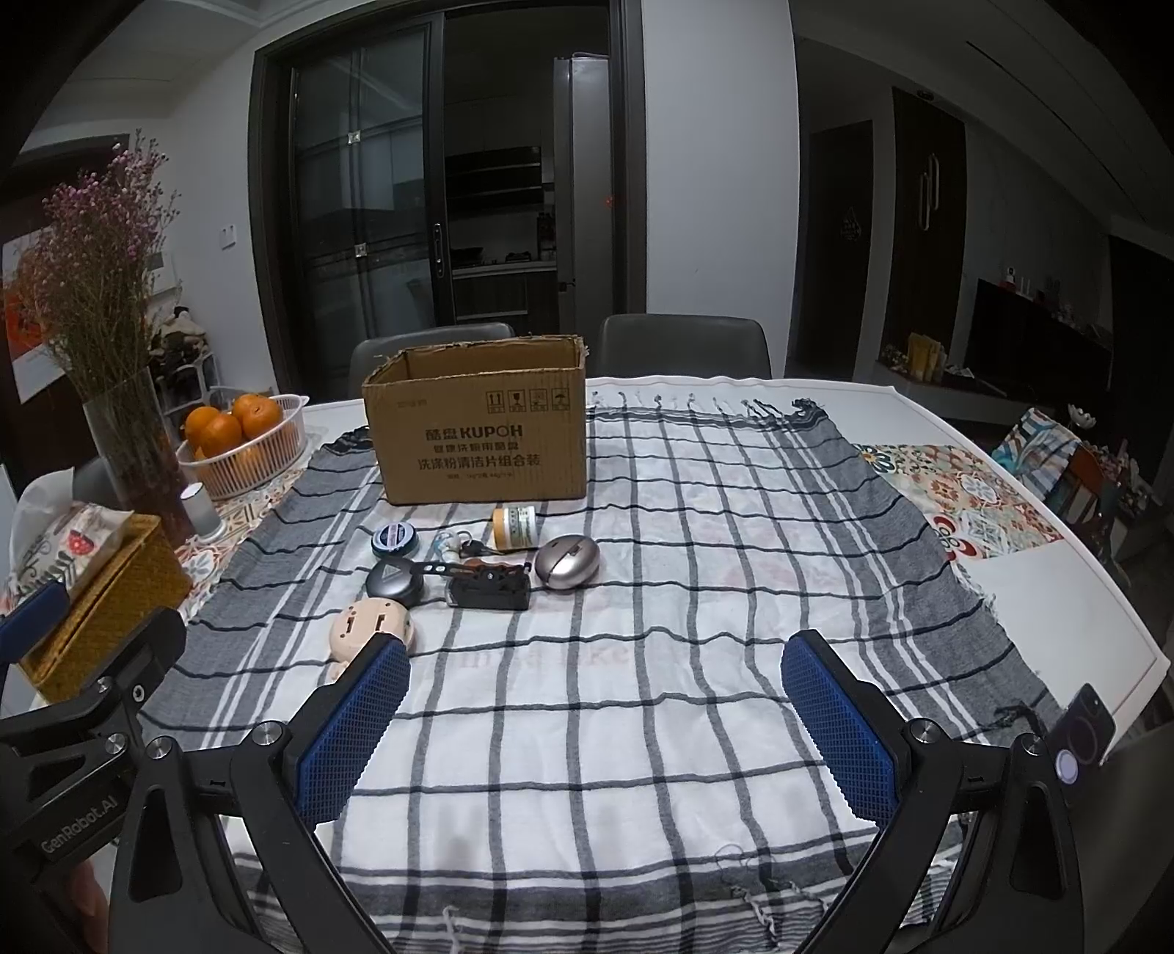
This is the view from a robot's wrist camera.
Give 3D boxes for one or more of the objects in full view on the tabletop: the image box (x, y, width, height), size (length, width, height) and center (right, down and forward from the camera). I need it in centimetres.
silver computer mouse: [533, 534, 67, 55]; [5.5, 4.0, 3.0]; [-1.7, 7.6, 38.0] cm

